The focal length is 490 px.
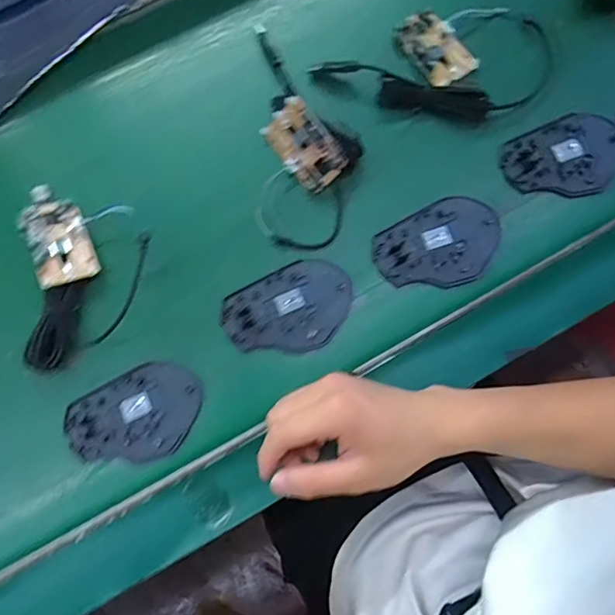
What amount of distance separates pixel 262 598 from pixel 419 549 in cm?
68.6

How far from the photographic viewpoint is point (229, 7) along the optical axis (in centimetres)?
50.0

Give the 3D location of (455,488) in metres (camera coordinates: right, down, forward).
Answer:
(0.152, 0.185, 0.509)

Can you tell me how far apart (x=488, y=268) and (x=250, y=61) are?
0.293 metres

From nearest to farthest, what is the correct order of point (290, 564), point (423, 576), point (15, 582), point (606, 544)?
point (606, 544) → point (15, 582) → point (423, 576) → point (290, 564)

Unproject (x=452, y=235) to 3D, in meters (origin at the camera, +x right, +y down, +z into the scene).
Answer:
(0.125, -0.062, 0.427)

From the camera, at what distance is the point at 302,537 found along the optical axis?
0.601 metres

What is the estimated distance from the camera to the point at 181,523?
0.386 m

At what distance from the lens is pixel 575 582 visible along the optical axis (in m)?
0.332

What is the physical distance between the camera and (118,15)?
0.486m

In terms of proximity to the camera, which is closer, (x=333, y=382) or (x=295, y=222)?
(x=333, y=382)

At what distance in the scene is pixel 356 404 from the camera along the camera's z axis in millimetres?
327

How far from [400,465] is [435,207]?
0.226 m

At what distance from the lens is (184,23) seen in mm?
499

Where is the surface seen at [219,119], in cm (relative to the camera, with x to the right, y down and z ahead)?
(-8.2, -17.7, 46.2)

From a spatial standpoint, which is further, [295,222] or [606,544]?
[295,222]

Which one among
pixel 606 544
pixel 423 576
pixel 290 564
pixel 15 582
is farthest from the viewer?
pixel 290 564

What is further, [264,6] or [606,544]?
[264,6]

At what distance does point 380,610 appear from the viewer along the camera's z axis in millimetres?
465

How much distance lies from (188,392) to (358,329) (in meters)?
0.152

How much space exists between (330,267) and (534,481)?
0.949ft

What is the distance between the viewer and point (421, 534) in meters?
0.488
